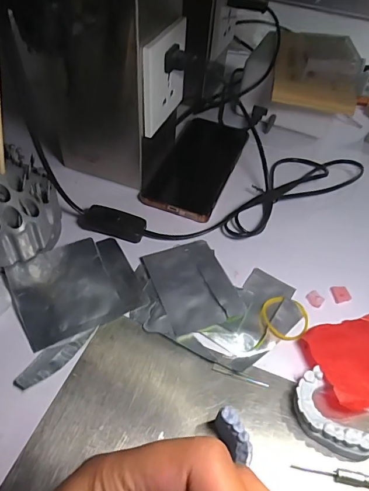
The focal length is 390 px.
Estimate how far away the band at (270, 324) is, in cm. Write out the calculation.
Endpoints: (260, 317), (308, 317)
Actual size ≈ 4.1 cm
Size in pixels = 308 − 260 = 48 px
Distance from the camera = focal length × actual size ÷ size in pixels = 390 × 4.1 ÷ 48 = 33.3 cm
